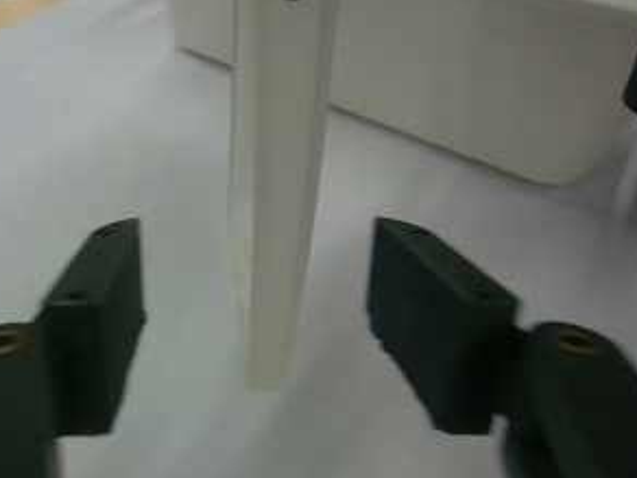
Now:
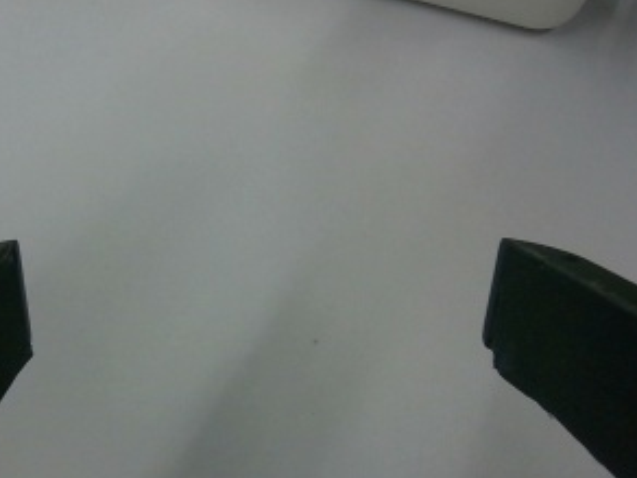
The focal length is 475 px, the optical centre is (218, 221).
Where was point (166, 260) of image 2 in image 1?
[90, 462]
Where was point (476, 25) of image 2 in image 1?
[476, 169]
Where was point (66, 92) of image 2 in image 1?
[19, 220]
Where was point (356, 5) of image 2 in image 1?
[347, 134]
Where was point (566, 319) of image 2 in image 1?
on the gripper
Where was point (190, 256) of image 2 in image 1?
[119, 459]
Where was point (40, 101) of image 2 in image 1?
out of view
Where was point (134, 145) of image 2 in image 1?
hidden
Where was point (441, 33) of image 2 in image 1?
[437, 177]
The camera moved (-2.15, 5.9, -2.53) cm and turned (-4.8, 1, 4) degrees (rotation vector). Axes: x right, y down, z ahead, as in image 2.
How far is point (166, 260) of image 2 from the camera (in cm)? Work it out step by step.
Match in image 1: (90, 462)
Lens distortion: small
Corrected for the turn = (90, 462) rotated by (4.8, -1, -4) degrees = (101, 423)
Parallax in y = 423 - 260 = 163 px
Pixels from centre = 423 - 221 = 202 px
Depth = (focal length × move down - pixels from centre × move ahead) / parallax = (475 × 5.9 - 202 × (-2.53)) / 163 = (2802.5 - (-511.06)) / 163 = 3313.56 / 163 = 20.3 cm
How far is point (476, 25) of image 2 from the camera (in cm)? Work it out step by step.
Match in image 1: (476, 169)
Lens distortion: small
Corrected for the turn = (476, 169) rotated by (4.8, -1, -4) degrees = (463, 111)
Parallax in y = 111 - 25 = 86 px
Pixels from centre = 111 - 221 = -110 px
Depth = (focal length × move down - pixels from centre × move ahead) / parallax = (475 × 5.9 - (-110) × (-2.53)) / 86 = (2802.5 - 278.3) / 86 = 2524.2 / 86 = 29.4 cm
